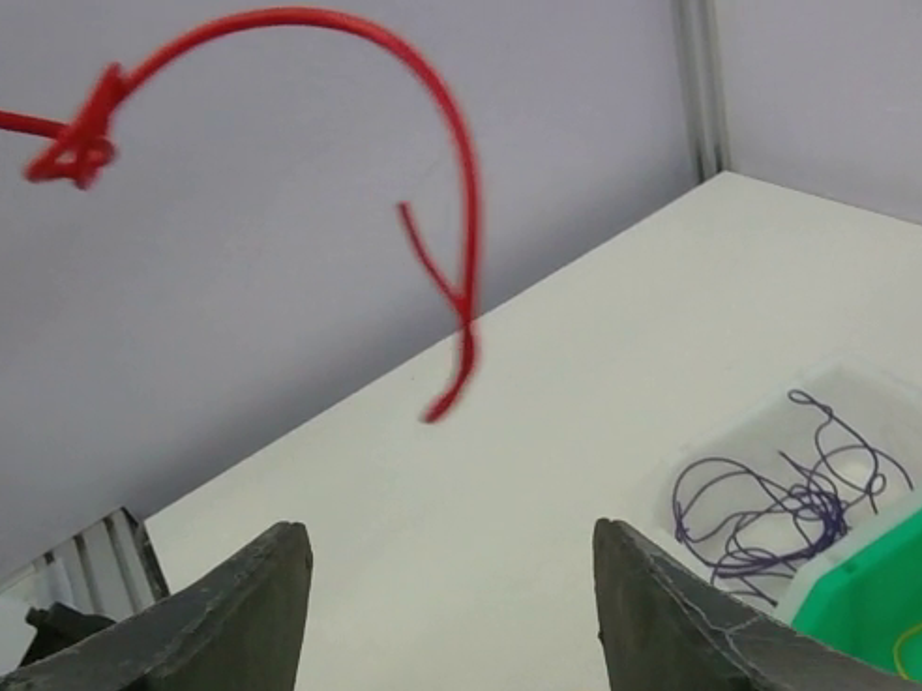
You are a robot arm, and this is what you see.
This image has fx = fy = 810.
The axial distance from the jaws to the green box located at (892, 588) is 0.119 m.
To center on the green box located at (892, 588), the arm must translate right.
